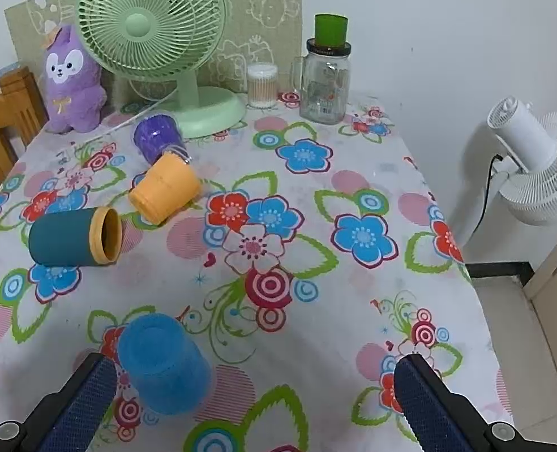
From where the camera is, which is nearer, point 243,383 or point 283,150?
point 243,383

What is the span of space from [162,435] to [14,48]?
0.79m

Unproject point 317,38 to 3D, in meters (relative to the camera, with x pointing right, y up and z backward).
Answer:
(0.066, 0.303, -0.503)

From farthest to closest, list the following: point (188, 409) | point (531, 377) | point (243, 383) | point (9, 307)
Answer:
point (531, 377) → point (9, 307) → point (243, 383) → point (188, 409)

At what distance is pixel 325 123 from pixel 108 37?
38.1 centimetres

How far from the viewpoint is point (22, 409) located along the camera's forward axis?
0.24 m

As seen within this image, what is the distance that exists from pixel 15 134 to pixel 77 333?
26.12 inches

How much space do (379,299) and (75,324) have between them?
0.33 metres

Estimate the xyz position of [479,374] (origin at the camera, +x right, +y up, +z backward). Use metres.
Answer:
(0.207, -0.143, -0.288)

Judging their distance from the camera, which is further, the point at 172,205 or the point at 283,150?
the point at 283,150

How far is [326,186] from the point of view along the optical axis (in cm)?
47.3

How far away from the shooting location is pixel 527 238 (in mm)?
1103

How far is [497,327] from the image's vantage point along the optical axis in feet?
3.67

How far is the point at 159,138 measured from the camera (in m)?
0.46

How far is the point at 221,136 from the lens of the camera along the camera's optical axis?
560mm

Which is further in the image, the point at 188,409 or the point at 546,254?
the point at 546,254

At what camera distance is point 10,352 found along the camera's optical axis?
0.28 m

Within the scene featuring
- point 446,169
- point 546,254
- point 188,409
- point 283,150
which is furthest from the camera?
point 546,254

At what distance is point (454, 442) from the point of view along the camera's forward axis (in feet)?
0.22

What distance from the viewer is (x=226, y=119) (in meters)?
0.58

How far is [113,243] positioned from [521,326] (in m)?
1.44

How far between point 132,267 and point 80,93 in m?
0.40

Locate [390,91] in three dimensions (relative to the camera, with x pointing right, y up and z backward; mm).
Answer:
(246, 297, -700)
